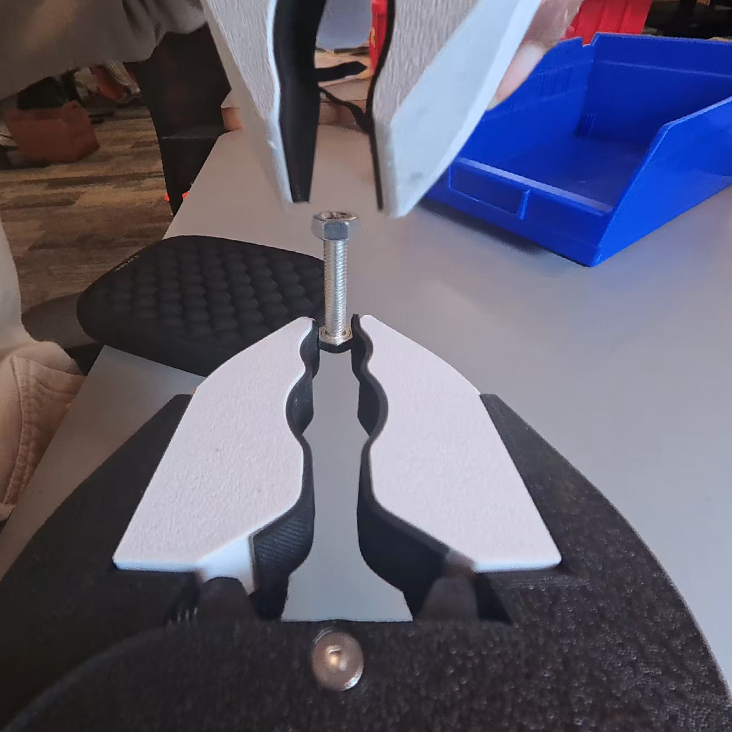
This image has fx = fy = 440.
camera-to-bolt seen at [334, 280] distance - 0.110 m
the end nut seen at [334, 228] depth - 0.101 m
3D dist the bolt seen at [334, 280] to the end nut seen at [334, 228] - 0.014 m
